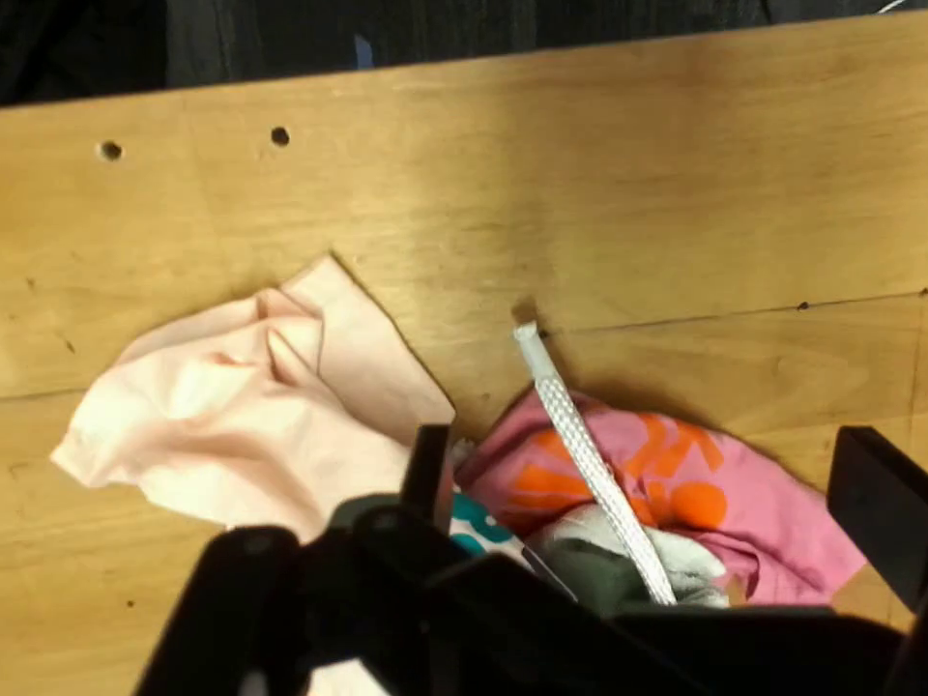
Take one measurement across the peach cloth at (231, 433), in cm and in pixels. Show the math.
Physical size ≈ 14.5 cm
Opposite edges: (139, 486), (401, 339)
Apparent size = √((401 - 139)² + (486 - 339)²) = 300 px
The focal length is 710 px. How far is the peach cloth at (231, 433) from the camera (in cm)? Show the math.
Distance = focal length · physical size / apparent size = 710 · 14.5 / 300 = 34.3 cm
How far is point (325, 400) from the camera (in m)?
0.35
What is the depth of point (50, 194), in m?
0.34
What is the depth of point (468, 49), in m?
1.22
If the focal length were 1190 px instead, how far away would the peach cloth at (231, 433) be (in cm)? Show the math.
Distance = focal length · physical size / apparent size = 1190 · 14.5 / 300 = 57.5 cm
